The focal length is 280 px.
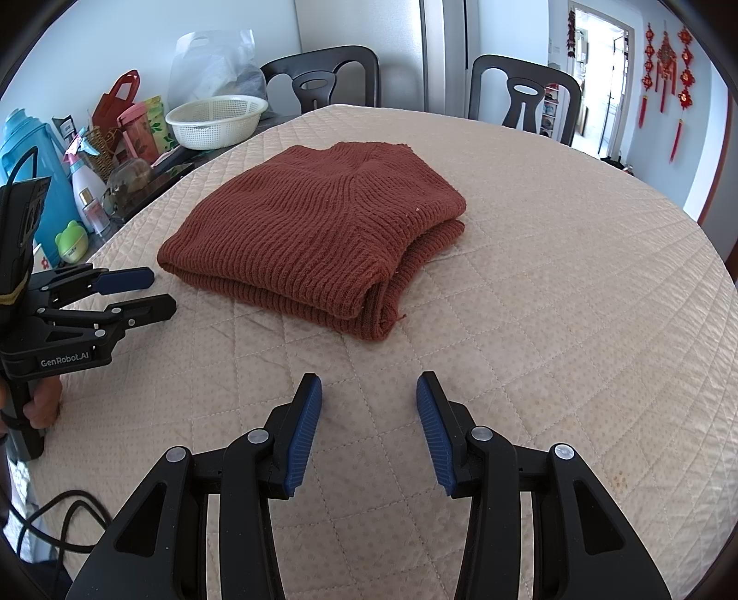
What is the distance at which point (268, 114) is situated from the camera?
1.995 feet

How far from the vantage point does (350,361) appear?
0.14m

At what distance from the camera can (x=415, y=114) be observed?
47.3 cm

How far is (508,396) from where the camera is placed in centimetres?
12.2

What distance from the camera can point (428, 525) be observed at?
3.51 inches

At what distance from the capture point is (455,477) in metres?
0.06

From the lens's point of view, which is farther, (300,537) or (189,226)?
(189,226)

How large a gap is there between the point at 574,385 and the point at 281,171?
0.25 metres

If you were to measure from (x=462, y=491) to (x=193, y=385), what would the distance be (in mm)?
143

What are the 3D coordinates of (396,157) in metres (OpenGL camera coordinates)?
(0.025, 0.125, -0.208)

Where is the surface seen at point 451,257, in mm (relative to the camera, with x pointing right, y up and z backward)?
(58, 36, -186)

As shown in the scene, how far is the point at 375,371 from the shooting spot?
0.14m

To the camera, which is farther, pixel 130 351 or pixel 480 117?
pixel 480 117

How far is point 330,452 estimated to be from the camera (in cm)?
11.3

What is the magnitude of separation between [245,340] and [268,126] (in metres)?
0.63

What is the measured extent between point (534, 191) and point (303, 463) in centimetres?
30.8

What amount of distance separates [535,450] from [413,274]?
115 mm

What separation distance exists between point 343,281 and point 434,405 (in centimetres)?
6.5

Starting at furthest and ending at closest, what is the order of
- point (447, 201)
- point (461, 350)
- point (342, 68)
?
point (342, 68), point (447, 201), point (461, 350)

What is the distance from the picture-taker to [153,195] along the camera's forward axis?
1.106ft

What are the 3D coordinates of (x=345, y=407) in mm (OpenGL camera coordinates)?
(-10, -45, -126)

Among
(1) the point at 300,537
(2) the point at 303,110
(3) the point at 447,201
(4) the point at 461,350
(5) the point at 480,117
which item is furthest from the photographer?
(5) the point at 480,117

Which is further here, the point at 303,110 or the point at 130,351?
the point at 303,110
